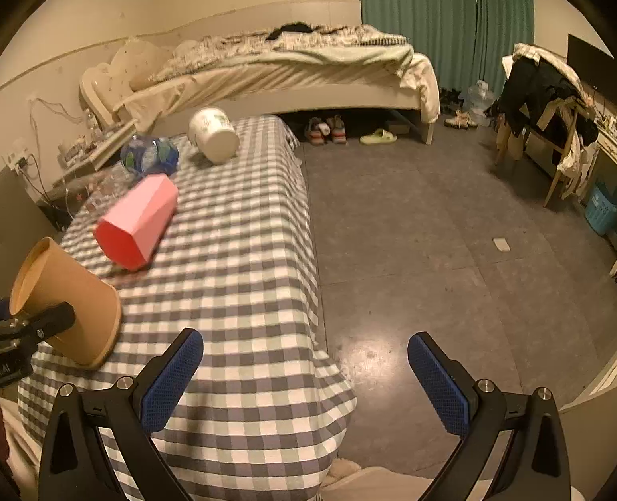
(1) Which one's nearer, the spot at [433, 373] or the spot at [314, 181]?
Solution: the spot at [433, 373]
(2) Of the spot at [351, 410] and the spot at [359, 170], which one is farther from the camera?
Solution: the spot at [359, 170]
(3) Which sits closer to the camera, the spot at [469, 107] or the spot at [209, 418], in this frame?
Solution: the spot at [209, 418]
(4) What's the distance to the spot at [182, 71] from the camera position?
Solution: 1.016 m
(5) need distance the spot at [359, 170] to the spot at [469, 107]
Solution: 1.818 m
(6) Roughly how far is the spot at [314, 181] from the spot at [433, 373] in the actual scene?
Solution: 1.148 m
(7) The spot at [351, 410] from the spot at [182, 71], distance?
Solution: 1.652 m
